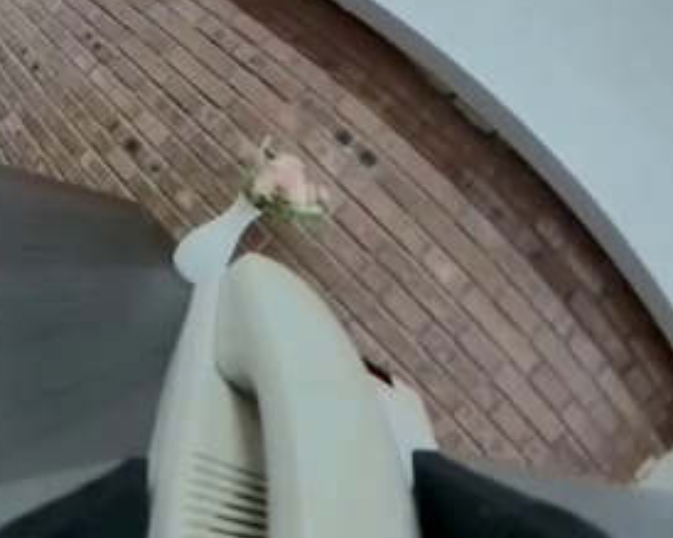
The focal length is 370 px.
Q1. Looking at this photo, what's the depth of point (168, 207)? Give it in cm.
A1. It's 82.5cm away.

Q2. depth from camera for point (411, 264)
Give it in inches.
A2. Looks like 32.0in.

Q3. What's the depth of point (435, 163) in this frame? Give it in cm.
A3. The depth is 81.2cm.

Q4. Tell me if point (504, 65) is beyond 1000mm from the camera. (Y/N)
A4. N

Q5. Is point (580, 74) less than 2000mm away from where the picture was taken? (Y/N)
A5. Y

